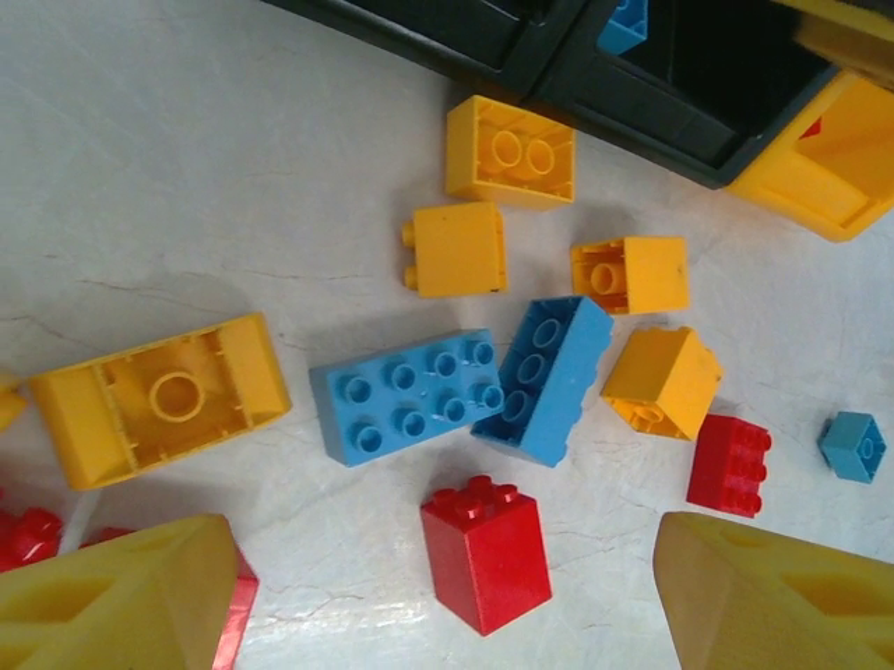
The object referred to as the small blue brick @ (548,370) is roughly 6.3 centimeters long.
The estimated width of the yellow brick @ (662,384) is 4.3 centimeters.
